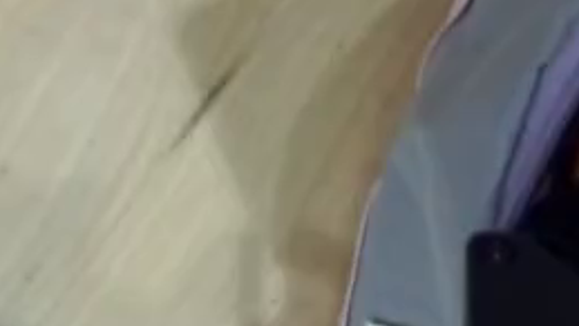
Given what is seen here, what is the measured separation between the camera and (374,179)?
26.0 cm

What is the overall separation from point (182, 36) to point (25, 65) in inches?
1.67

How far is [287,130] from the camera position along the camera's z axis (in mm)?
255

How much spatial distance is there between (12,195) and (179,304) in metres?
0.06

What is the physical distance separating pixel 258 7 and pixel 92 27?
46mm

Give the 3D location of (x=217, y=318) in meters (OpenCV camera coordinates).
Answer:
(-0.021, 0.048, 0.263)

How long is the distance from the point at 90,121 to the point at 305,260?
0.08m

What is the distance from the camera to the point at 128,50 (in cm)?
24.6

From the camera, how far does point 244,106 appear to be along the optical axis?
0.25 metres

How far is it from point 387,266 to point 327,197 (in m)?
0.06

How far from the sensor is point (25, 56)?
245 millimetres

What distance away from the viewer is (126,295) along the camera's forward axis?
0.26m

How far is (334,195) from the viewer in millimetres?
260

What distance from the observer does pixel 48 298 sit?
0.26 meters

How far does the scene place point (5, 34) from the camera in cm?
24.3

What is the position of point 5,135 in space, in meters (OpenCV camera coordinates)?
(-0.077, -0.008, 0.248)

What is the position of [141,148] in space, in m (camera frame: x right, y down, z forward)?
(-0.042, -0.004, 0.252)

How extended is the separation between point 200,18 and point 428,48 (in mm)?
69
